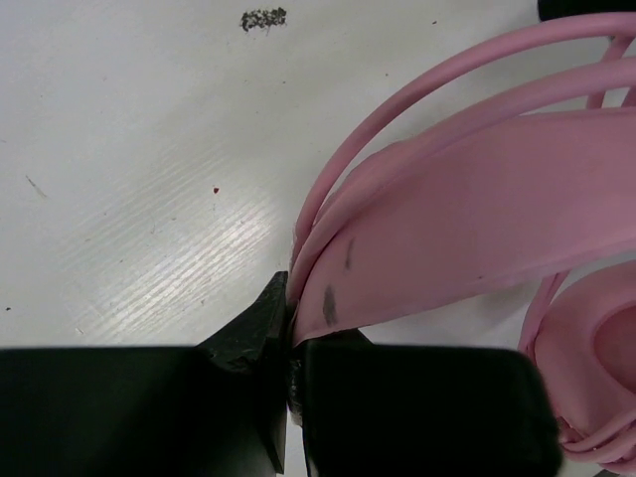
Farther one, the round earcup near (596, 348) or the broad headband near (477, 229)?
the round earcup
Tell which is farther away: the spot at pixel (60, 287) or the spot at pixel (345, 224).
the spot at pixel (60, 287)
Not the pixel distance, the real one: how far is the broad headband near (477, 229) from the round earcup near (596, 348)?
0.16 m
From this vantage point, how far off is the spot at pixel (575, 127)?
0.08 m
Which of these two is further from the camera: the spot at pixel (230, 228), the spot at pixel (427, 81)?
the spot at pixel (230, 228)
